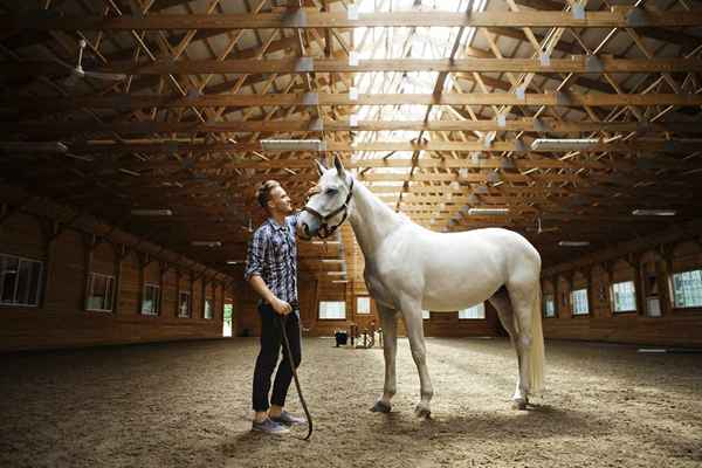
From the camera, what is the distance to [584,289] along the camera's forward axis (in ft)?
74.5

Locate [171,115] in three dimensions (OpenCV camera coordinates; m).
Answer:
(-4.15, -2.74, 9.55)

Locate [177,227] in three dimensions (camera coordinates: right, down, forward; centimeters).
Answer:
(-719, -27, 1709)

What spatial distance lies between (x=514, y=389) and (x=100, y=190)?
40.3 feet

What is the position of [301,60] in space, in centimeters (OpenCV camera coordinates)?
(-77, -271, 644)

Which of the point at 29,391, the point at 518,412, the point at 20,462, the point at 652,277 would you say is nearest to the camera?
the point at 20,462

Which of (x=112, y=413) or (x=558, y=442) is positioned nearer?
(x=558, y=442)

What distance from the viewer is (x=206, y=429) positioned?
309cm

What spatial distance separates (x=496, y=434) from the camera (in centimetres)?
291

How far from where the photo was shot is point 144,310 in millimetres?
18656

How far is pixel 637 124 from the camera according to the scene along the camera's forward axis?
8.18 meters

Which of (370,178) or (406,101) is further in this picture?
(370,178)

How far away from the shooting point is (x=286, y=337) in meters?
2.88

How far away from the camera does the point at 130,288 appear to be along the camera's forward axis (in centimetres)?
1755

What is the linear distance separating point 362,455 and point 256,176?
9.93 meters

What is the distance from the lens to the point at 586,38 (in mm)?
8977

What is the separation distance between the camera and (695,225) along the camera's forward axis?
1448 cm

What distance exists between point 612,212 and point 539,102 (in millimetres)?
9207

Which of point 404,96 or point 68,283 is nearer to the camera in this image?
point 404,96

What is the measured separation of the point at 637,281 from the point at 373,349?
12.0m

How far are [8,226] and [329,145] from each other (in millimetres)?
9324

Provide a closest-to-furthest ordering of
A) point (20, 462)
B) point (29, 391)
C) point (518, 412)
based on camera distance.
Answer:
point (20, 462), point (518, 412), point (29, 391)

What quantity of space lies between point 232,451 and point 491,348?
44.8ft
